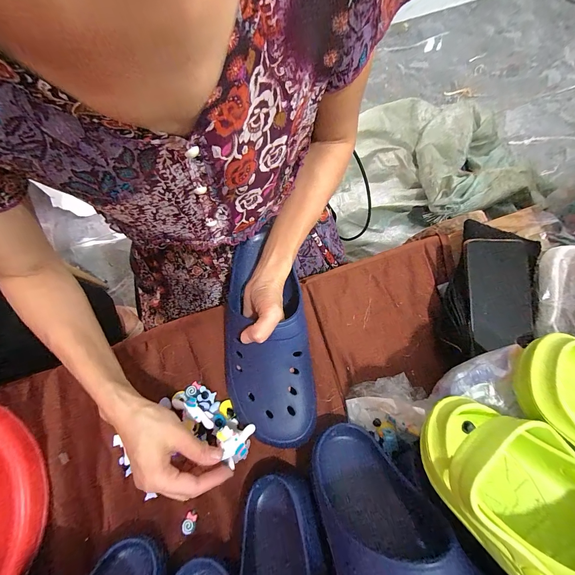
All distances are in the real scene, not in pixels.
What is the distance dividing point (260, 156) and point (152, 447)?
0.998ft

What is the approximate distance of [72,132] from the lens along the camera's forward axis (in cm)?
20.6

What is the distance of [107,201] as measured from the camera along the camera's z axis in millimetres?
272

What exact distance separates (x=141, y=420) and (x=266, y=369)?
14.1cm

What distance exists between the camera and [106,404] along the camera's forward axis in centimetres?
29.6

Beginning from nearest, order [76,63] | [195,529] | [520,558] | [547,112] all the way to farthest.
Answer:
[76,63] → [520,558] → [195,529] → [547,112]

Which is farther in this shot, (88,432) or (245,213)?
(88,432)

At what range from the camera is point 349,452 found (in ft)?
1.126

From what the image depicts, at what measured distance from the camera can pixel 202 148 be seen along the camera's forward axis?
241 mm

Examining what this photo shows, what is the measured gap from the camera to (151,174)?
252 millimetres

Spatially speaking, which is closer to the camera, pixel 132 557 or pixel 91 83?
pixel 91 83

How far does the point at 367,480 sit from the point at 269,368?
0.167 m

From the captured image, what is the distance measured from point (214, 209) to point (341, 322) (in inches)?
9.39

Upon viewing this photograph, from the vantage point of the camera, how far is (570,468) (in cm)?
23.6

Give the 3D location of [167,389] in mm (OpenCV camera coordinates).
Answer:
(-174, 147, 412)

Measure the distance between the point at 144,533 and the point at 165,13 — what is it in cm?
52.1

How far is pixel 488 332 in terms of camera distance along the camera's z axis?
1.405ft

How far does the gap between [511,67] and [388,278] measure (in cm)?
182.0

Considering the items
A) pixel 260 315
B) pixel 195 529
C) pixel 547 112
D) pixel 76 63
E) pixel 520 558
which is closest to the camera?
pixel 76 63

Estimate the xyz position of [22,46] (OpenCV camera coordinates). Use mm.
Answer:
(-144, -131, 155)

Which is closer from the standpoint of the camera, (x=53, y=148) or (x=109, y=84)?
(x=109, y=84)

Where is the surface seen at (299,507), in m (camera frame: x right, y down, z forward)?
(0.013, 0.241, 0.313)

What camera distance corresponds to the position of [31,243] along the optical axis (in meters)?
0.324
